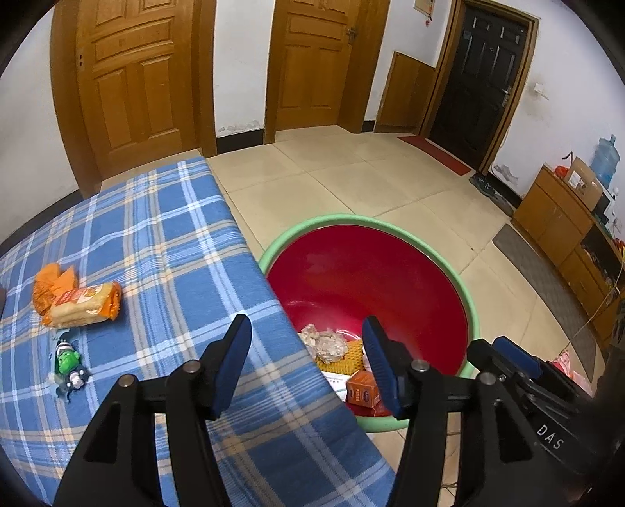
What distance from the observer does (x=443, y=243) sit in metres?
1.113

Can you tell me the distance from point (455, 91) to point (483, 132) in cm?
55.1

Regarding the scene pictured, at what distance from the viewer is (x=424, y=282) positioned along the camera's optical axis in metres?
0.292

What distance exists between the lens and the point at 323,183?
1.309m

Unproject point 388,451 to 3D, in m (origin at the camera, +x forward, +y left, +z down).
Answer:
(0.471, -0.216, 0.528)

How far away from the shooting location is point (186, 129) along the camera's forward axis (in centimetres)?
132.0

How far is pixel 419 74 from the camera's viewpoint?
167.7cm

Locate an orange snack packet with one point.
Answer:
(77, 302)

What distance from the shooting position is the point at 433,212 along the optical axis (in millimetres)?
1285

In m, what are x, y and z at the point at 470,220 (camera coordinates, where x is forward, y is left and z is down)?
(1.314, -1.054, -0.249)

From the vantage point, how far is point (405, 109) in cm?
200.3

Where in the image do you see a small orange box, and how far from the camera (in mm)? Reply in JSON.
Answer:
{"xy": [363, 391], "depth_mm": 311}

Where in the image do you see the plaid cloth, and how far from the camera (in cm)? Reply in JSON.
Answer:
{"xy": [156, 249], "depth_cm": 20.2}

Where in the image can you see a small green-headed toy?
(69, 366)

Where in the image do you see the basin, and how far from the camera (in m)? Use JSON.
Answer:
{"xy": [470, 308], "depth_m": 0.213}

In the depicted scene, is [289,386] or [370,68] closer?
[289,386]

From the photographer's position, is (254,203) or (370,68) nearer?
(254,203)

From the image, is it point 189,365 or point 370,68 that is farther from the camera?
point 370,68

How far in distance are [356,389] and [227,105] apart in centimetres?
154.7

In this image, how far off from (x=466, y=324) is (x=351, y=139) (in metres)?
1.966

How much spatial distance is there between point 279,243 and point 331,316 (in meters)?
0.218

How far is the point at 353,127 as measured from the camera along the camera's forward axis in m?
1.935
